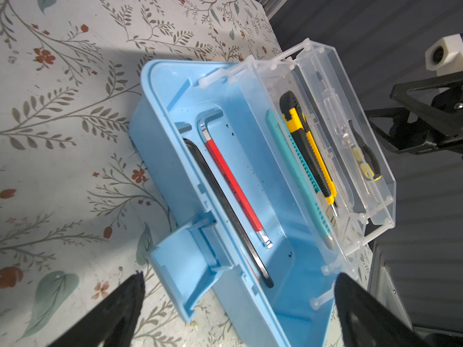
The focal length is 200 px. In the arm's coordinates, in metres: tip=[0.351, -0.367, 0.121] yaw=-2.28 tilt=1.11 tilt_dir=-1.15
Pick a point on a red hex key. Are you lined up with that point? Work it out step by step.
Red hex key: pixel (234, 184)
Where the gripper would land if it went straight down: (184, 285)
Offset right in the image ≈ 0.078 m
Offset up in the image ≈ 0.105 m
Image right, in the arm's axes = (cos(yaw), sin(yaw)) = (cos(-2.28), sin(-2.28)) = (-0.651, -0.759)
Image up, in the arm's axes = (-sin(yaw), cos(yaw)) = (0.759, -0.651)
Move = offset right × image right + offset up × image up = 0.078 × (-0.651, -0.759) + 0.105 × (0.759, -0.651) = (0.029, -0.128) m
Target = tip + move = (0.351, -0.367) + (0.029, -0.128) = (0.380, -0.495) m
Distance to move = √(0.029² + (-0.128)²) = 0.131 m
Lined up (within 0.02 m)? 0.131 ≥ 0.02, so no
